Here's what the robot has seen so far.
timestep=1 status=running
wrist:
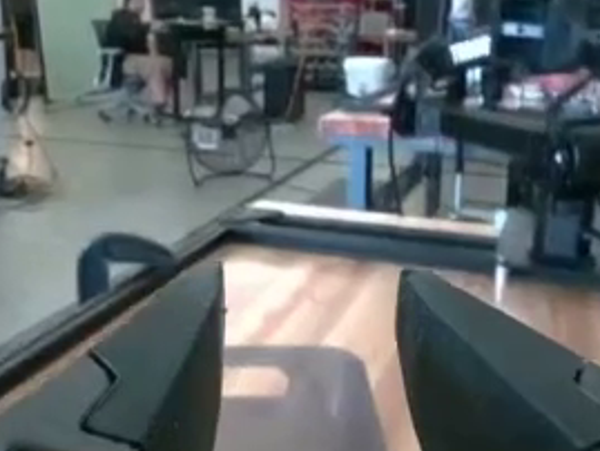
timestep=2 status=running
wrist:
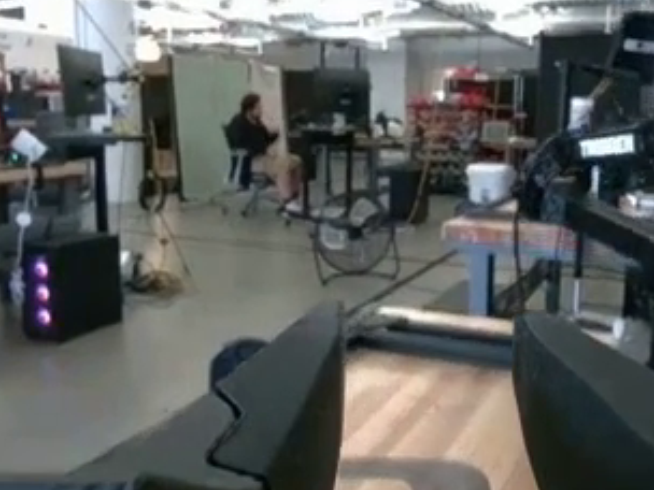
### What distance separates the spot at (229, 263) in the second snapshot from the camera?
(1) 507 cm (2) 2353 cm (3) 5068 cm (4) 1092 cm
1

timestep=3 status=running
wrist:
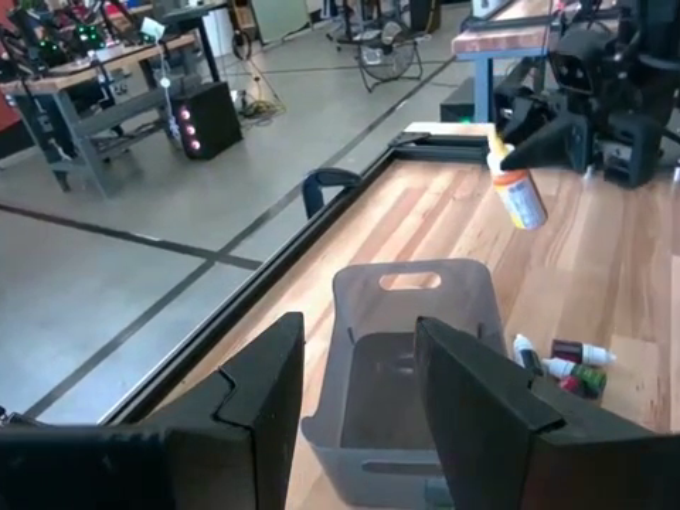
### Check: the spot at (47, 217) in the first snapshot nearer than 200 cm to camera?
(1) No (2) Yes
1

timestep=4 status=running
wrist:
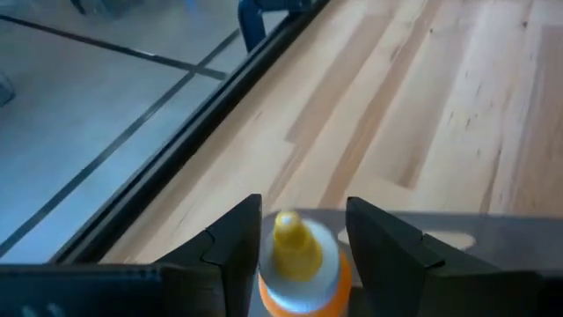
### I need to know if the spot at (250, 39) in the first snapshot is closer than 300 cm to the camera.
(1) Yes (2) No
2

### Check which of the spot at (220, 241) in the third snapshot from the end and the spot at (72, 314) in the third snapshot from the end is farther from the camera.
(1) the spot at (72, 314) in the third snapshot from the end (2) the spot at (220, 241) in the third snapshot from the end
2

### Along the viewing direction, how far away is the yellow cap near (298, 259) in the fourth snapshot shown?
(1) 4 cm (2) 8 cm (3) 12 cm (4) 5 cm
2

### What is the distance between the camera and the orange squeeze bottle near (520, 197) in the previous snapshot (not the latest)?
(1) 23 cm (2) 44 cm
2

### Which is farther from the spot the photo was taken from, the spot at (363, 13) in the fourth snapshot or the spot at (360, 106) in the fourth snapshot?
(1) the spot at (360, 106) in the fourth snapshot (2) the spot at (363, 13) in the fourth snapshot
2

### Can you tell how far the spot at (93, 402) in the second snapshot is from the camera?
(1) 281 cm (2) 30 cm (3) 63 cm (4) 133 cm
1

